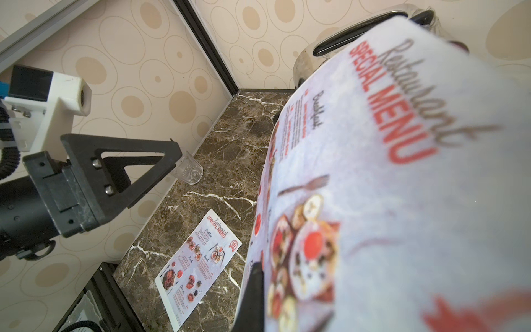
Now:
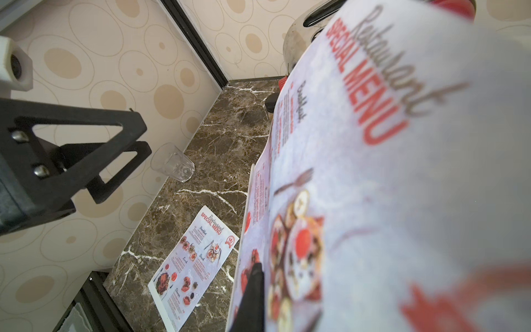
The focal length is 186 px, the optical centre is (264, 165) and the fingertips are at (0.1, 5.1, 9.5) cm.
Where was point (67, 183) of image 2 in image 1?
[125, 200]
